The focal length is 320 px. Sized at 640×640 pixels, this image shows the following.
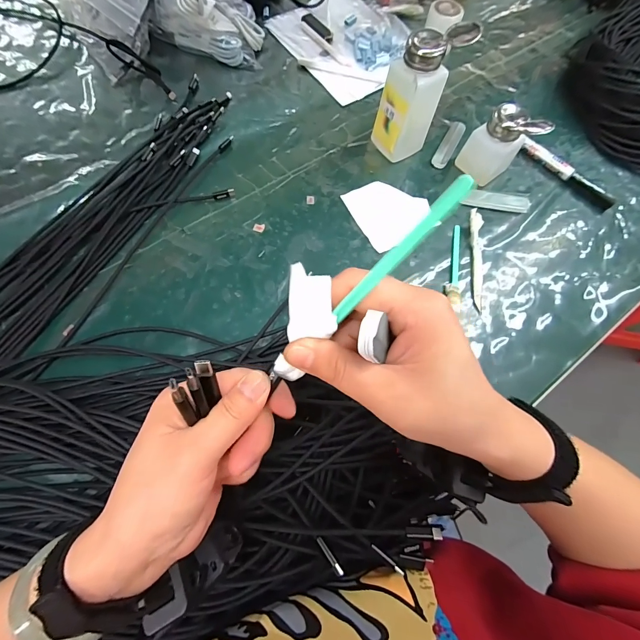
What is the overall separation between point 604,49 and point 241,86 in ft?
1.725

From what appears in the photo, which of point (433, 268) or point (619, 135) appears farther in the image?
point (619, 135)

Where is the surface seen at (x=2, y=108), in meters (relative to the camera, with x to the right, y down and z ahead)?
(-0.424, -0.282, 0.433)

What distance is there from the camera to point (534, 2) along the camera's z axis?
1.928 feet

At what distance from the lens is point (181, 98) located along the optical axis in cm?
45.7

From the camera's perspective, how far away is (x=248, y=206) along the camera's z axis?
0.396 metres

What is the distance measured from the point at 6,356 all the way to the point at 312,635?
361 millimetres

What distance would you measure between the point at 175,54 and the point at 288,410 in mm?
584

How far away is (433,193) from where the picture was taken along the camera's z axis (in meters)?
0.412

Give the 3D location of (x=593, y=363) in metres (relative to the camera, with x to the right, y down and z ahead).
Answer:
(1.050, 0.165, 1.244)

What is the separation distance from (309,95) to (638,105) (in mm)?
445

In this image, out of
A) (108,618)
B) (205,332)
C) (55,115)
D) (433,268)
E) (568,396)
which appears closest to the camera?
(108,618)

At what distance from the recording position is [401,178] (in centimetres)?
42.1

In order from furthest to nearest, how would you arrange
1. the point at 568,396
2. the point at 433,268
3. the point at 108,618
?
the point at 568,396, the point at 433,268, the point at 108,618

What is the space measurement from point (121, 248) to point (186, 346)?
144 millimetres

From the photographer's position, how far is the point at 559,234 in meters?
0.409

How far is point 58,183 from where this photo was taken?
1.305 ft

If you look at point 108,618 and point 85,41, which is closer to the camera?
point 108,618

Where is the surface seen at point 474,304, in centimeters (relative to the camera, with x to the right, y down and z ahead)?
(17.3, -1.8, 36.5)

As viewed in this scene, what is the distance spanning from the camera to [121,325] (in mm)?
337

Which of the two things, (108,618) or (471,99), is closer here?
(108,618)

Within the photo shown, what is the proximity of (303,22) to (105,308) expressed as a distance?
528 mm

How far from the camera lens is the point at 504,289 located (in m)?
0.370
